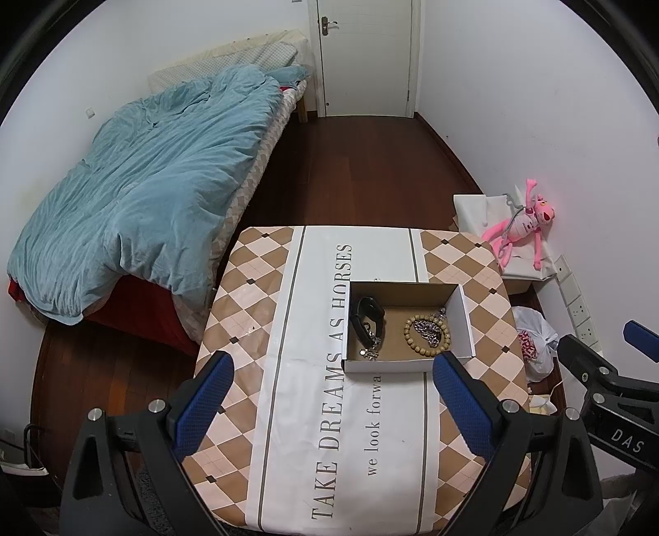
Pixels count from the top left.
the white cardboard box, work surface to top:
6.8 centimeters.
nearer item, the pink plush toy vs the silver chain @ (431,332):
The silver chain.
